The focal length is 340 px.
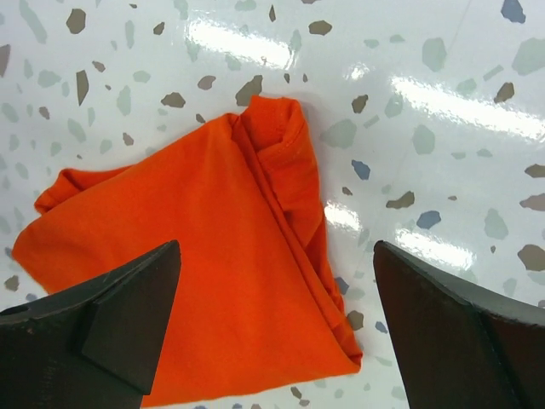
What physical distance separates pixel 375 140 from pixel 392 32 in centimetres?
6.3

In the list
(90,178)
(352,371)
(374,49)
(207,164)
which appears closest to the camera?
(374,49)

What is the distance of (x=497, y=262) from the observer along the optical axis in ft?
0.737

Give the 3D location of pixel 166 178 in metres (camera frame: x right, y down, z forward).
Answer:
(-0.080, -0.022, 0.237)

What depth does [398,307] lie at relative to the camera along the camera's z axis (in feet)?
0.389

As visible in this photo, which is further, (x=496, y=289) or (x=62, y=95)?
(x=62, y=95)

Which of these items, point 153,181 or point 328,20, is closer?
point 328,20

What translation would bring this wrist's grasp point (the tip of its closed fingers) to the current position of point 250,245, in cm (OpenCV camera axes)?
(-1.7, 0.6, 6.9)

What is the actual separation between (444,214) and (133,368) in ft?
0.662

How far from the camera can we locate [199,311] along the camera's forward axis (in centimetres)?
25.4

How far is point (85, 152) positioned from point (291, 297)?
0.205 meters

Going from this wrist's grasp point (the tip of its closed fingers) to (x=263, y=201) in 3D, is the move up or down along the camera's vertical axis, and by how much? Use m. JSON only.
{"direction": "up", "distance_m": 0.023}

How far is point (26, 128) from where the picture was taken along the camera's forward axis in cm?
28.1

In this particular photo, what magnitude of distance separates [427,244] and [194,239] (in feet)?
0.540

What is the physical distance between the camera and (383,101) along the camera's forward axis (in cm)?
21.0

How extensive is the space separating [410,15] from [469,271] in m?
0.169

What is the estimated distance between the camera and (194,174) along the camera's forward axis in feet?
0.763

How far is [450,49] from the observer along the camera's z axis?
19.2 cm

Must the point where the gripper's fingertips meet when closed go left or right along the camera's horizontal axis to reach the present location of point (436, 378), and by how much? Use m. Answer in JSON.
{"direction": "right", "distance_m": 0.045}

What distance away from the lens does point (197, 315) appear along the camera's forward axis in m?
0.254

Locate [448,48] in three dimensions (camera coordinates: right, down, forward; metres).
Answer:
(0.098, -0.094, 0.192)

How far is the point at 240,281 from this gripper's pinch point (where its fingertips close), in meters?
0.093

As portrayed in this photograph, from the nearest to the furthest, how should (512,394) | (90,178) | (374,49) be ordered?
(512,394) < (374,49) < (90,178)

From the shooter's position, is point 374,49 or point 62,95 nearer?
point 374,49

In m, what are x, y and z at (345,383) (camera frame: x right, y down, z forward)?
(0.057, 0.149, 0.286)

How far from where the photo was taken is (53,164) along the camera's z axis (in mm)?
286

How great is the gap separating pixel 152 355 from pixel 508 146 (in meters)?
0.221
